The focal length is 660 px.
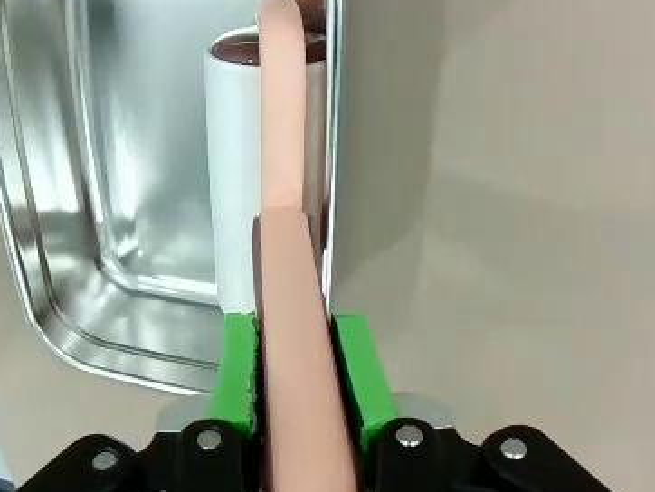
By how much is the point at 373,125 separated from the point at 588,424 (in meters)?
0.184

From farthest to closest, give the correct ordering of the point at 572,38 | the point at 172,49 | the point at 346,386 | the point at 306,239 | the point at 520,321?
the point at 520,321, the point at 172,49, the point at 572,38, the point at 306,239, the point at 346,386

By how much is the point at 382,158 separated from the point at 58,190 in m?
0.134

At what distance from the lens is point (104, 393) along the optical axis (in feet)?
1.163

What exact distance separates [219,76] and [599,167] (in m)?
0.145

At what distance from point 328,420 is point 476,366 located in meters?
0.193

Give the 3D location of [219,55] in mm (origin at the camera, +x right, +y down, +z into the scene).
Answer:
(-33, -59, 194)

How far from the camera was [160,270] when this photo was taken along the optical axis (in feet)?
0.971

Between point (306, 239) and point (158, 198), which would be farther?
point (158, 198)

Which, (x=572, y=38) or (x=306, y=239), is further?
(x=572, y=38)

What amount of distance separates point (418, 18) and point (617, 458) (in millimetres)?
244

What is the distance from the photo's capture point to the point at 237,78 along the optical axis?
7.46 inches

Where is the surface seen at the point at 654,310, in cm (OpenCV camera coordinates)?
(14.2, 3.0, 26.2)

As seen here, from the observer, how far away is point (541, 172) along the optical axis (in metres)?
0.241

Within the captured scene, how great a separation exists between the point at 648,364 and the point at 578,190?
0.325ft

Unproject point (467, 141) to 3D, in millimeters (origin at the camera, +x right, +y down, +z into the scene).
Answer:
(53, -39, 241)

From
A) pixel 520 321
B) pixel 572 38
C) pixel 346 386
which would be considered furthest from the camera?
pixel 520 321

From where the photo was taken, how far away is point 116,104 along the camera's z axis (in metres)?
0.258

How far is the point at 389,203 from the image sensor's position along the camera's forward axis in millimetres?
260

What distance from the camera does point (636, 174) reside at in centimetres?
23.3

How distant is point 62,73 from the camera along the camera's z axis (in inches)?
9.56

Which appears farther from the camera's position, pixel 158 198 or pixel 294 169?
pixel 158 198

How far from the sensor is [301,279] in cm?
15.2
